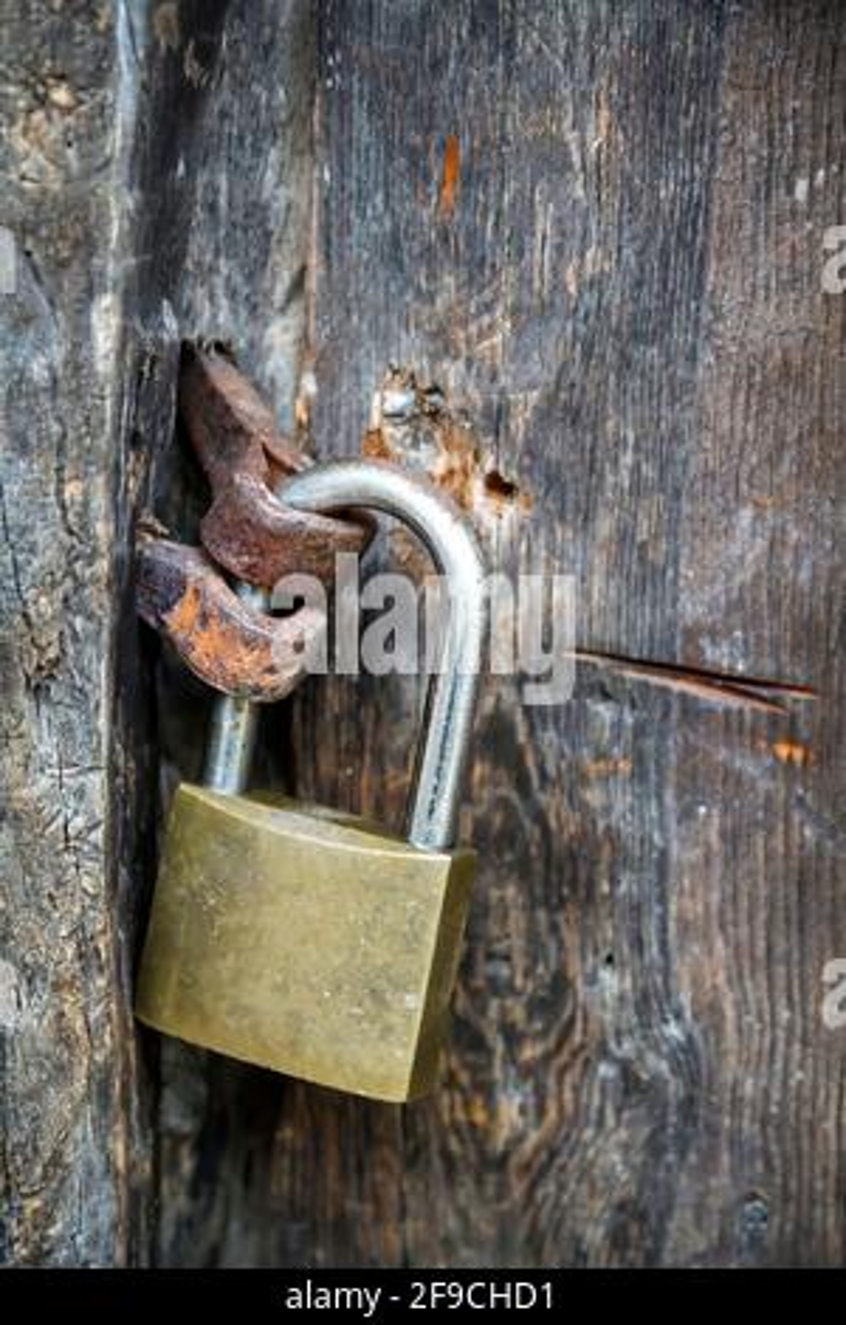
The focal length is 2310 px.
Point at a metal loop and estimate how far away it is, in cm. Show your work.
Position in the image: (458, 632)
Opposite edges: (384, 463), (452, 844)
Size in the image = sqrt((452 - 384)**2 + (844 - 463)**2) = 387 px
Actual size ~ 5.1 cm
Depth = focal length * actual size / size in the image = 2310 * 5.1 / 387 = 30.4 cm
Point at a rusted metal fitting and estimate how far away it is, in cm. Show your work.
Position in the image: (255, 480)
Opposite edges: (187, 348), (325, 582)
Size in the image = sqrt((325 - 187)**2 + (582 - 348)**2) = 272 px
Actual size ~ 3.7 cm
Depth = focal length * actual size / size in the image = 2310 * 3.7 / 272 = 31.4 cm
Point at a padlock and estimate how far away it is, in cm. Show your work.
Position in the image: (328, 880)
Opposite edges: (277, 1067), (430, 486)
Size in the image = sqrt((430 - 277)**2 + (1067 - 486)**2) = 601 px
Actual size ~ 8.1 cm
Depth = focal length * actual size / size in the image = 2310 * 8.1 / 601 = 31.1 cm
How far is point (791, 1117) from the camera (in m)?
0.342
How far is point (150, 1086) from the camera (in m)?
0.341
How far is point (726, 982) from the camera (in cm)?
33.9
